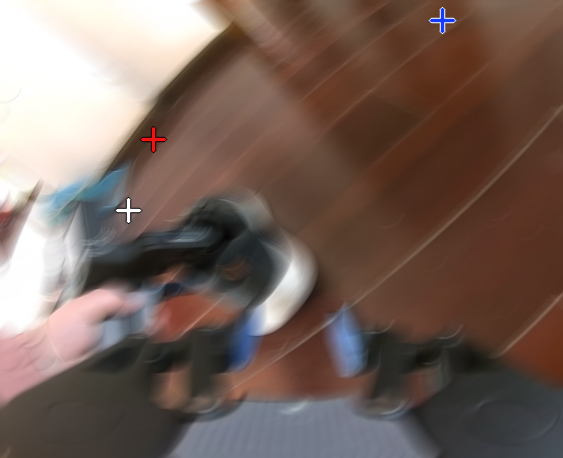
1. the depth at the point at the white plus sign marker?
Roughly 810 mm.
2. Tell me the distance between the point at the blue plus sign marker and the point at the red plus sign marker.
Roughly 927 mm.
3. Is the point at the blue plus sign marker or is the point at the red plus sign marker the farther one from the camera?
The point at the red plus sign marker.
